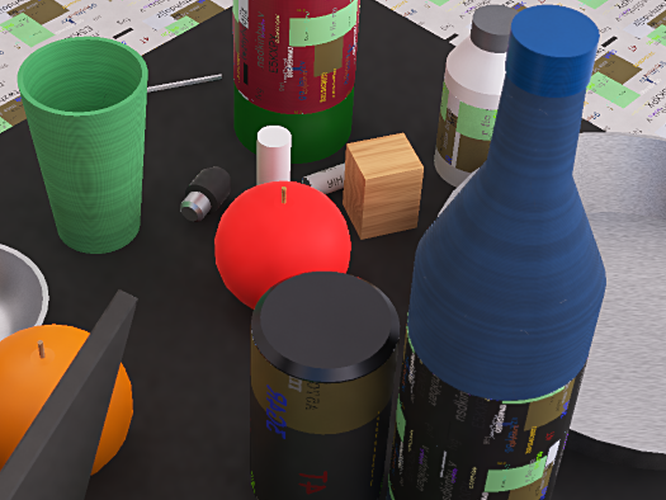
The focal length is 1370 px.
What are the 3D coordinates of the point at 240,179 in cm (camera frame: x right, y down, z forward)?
(-5.7, -4.4, 84.7)

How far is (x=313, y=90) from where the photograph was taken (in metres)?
0.82

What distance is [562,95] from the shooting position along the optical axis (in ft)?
1.51

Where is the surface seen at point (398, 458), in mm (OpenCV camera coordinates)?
(29, 93, 610)

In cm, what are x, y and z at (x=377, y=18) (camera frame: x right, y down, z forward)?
(3.2, -16.5, 97.4)

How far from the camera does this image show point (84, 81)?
774 mm

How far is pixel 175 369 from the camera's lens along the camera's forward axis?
738 mm

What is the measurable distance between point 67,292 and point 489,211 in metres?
0.34

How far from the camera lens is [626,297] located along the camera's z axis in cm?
78.4

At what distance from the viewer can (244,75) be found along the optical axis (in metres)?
0.83

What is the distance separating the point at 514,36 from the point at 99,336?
183 mm

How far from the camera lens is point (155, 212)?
0.82m

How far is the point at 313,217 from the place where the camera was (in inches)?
28.76

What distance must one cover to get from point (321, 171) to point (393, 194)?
0.06 metres

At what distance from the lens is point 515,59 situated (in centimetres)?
45.9
